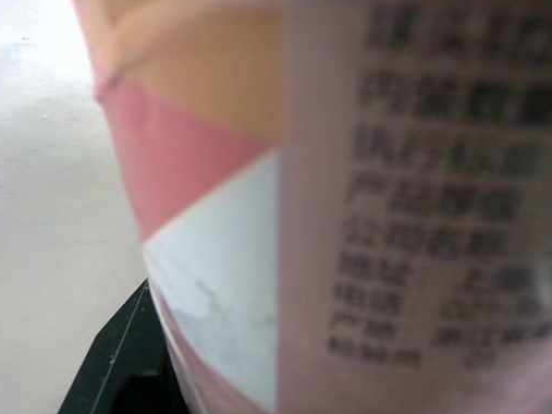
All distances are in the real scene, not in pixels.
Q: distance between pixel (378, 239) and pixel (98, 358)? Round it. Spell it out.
Five centimetres
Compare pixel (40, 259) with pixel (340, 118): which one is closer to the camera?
Pixel (340, 118)
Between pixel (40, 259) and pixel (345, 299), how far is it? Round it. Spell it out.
Ten centimetres
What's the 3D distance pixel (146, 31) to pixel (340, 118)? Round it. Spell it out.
Three centimetres
